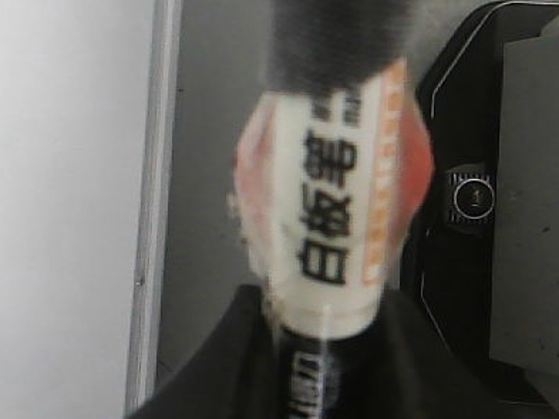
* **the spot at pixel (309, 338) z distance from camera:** 4 in
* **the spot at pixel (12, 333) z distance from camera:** 12 in
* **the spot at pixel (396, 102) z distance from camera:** 3 in
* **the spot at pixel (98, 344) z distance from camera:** 14 in
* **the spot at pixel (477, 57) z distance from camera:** 35 in
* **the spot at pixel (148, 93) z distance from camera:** 14 in
